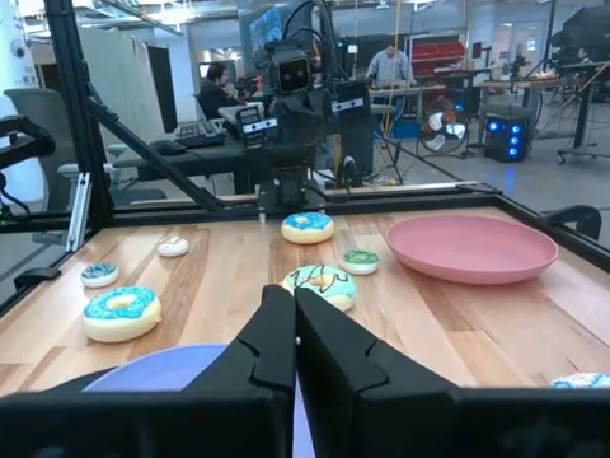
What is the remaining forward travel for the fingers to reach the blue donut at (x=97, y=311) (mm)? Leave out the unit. 274
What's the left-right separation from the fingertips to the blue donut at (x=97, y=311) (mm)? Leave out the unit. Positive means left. 172
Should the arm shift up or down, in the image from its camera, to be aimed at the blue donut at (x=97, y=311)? down
